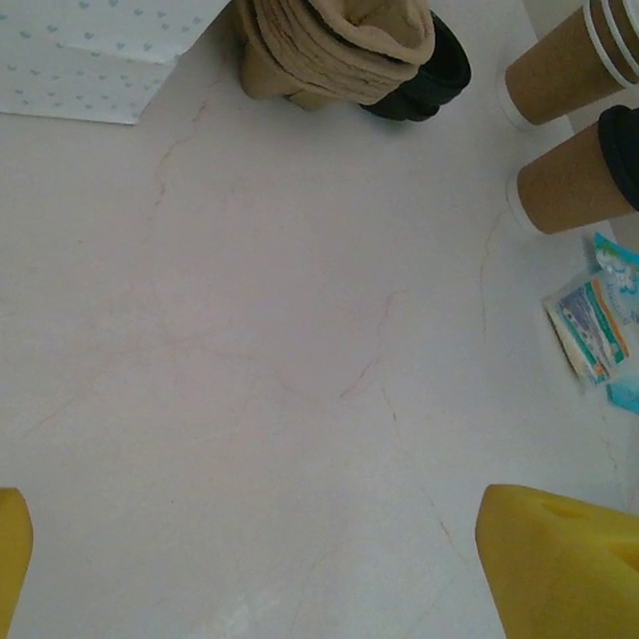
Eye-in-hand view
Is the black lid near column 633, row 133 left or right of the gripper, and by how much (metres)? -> 0.283 metres right, more or less.
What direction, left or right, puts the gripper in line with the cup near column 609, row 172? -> It's right for the cup near column 609, row 172.
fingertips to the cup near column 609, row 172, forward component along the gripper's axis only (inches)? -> Roughly 13.1 inches ahead of the tips.
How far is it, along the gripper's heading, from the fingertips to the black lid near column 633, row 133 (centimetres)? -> Something like 33.7 centimetres.
